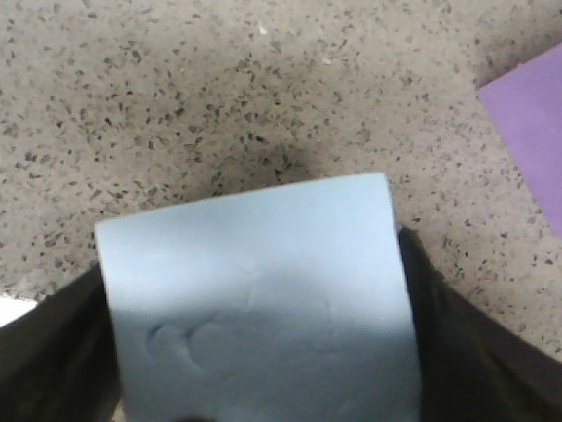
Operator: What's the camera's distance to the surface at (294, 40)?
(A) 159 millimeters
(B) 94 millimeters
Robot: A
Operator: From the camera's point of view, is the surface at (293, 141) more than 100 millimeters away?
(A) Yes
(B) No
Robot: A
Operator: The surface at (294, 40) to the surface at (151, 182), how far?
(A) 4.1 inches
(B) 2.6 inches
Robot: B
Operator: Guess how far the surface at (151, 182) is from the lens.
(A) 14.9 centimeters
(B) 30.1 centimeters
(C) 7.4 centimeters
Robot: A
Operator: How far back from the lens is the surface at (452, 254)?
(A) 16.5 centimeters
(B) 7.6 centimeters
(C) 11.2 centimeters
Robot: A
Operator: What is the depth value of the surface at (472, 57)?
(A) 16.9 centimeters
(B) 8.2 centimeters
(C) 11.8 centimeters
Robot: A
